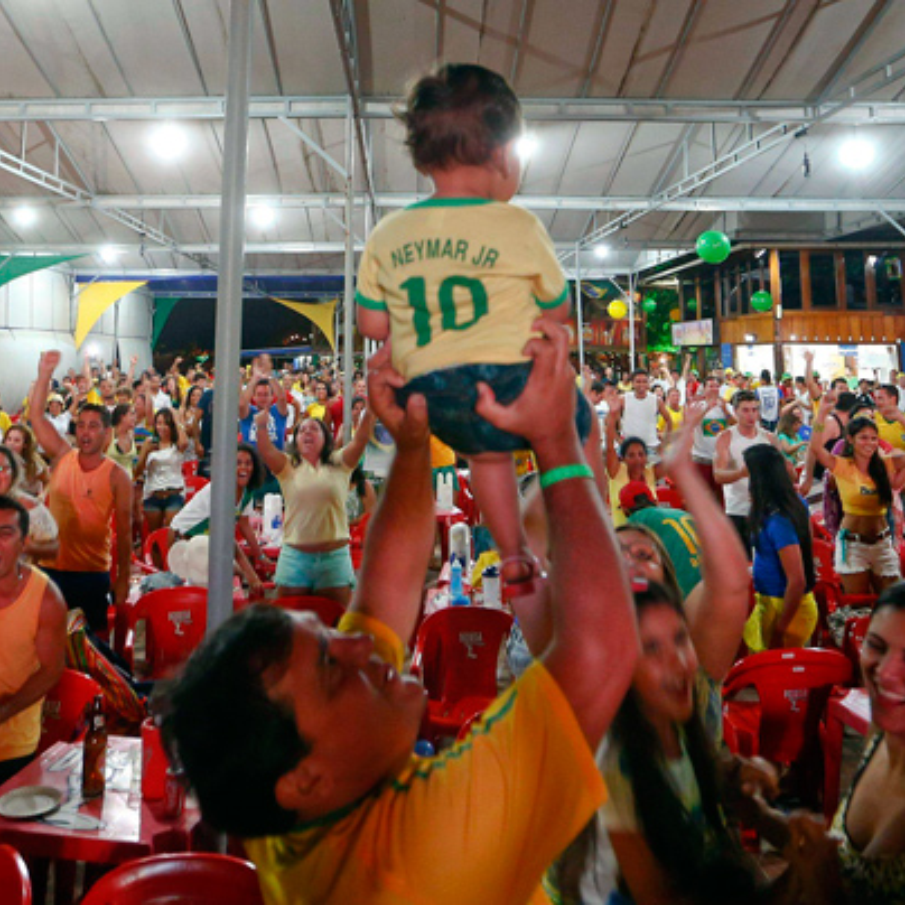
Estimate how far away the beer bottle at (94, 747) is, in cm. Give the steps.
Opposite edges: (96, 695), (92, 799)
Physical size ≈ 31.0 cm
Size in the image = √((96 - 92)² + (799 - 695)²) = 104 px
Focal length ≈ 730 px
Depth = focal length × physical size / size in the image = 730 × 31.0 / 104 = 217.6 cm
